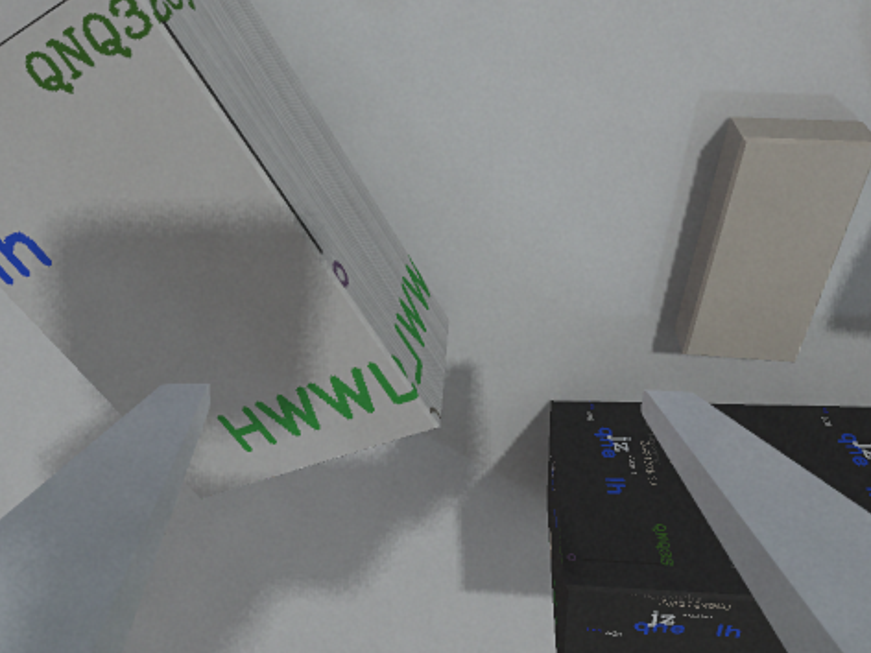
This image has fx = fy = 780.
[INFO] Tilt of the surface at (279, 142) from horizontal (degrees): 90
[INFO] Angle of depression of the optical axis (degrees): 52
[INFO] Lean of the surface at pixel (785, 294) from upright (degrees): 90
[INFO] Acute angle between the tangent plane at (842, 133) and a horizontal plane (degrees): 88
